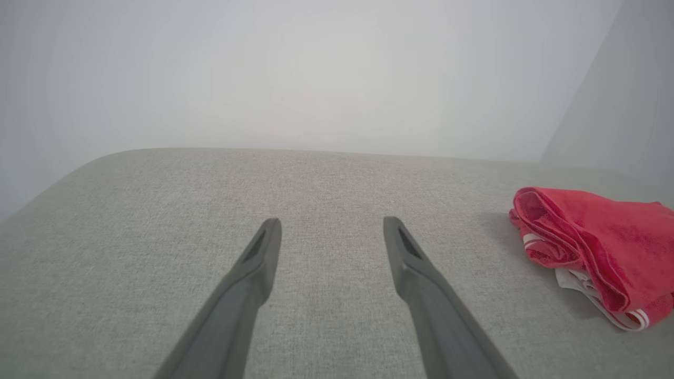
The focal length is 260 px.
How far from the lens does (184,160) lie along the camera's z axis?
384mm

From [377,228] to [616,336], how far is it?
0.691ft

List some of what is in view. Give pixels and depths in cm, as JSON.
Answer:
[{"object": "garment", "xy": [594, 248], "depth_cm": 20.4}]

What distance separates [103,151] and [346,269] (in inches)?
26.84

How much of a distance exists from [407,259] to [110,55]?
68.7 cm

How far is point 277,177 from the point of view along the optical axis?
0.348 m

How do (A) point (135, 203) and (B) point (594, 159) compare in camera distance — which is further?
(B) point (594, 159)

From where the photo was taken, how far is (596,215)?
22.4cm

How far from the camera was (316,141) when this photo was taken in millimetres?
627

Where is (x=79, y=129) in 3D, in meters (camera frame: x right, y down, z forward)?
(-0.581, -0.117, 0.557)

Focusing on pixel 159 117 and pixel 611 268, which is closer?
pixel 611 268

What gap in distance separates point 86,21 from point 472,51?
776 mm

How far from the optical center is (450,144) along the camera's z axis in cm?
66.9

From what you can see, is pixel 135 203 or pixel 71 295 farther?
pixel 135 203

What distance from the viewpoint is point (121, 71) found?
1.669 feet

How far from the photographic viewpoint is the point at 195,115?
0.570m

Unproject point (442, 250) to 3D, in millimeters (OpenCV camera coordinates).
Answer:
(101, 66, 245)

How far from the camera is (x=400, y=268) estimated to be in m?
0.077
